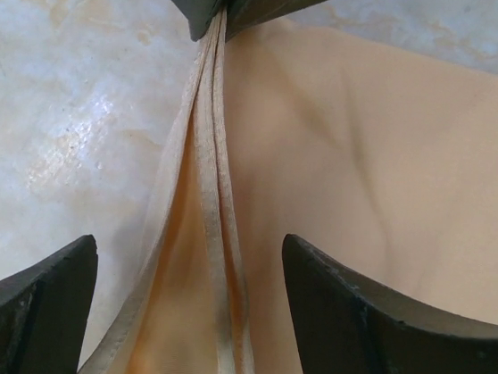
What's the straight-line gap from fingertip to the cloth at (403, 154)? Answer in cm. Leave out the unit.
9.7
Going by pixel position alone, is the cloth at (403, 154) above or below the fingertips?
above
